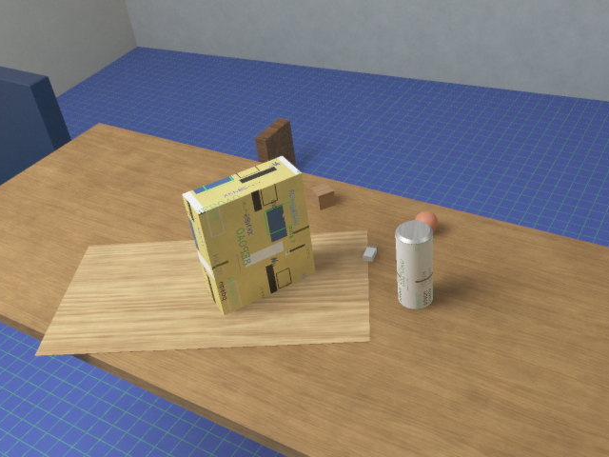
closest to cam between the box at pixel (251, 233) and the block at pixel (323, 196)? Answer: The box.
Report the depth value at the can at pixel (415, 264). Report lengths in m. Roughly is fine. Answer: Maybe 0.97 m.
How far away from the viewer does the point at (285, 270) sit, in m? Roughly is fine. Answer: It's 1.08 m away.
